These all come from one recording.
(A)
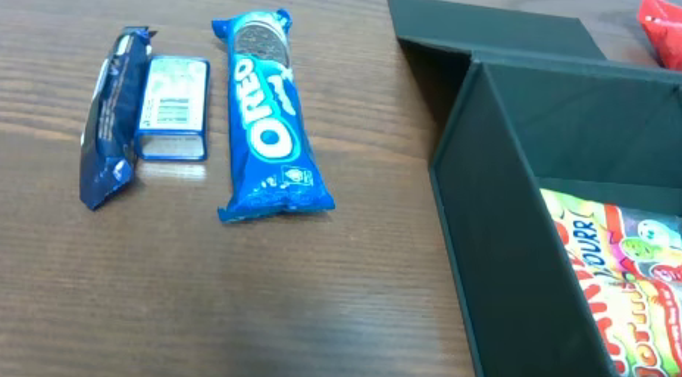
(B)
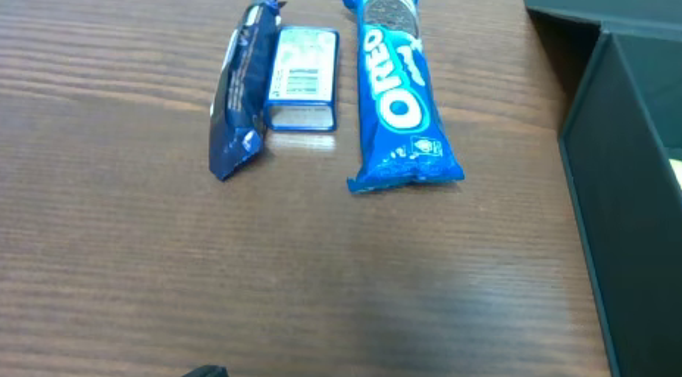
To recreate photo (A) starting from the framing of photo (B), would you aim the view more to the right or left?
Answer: right
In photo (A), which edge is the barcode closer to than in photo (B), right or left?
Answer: left
